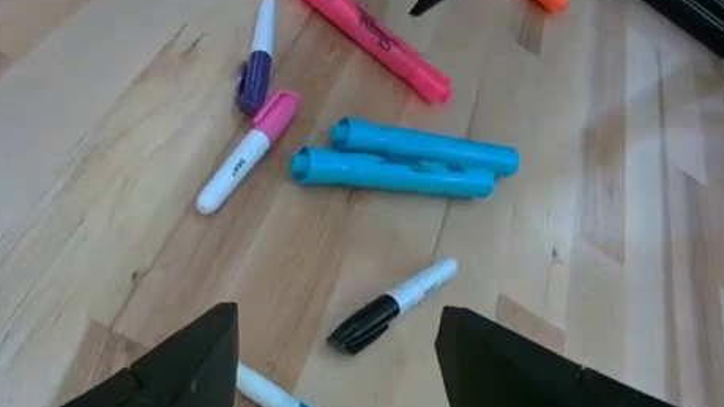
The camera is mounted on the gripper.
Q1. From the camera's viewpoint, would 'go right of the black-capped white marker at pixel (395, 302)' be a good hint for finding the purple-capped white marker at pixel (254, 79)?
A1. no

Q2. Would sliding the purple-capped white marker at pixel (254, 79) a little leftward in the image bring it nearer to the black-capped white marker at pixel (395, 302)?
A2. no

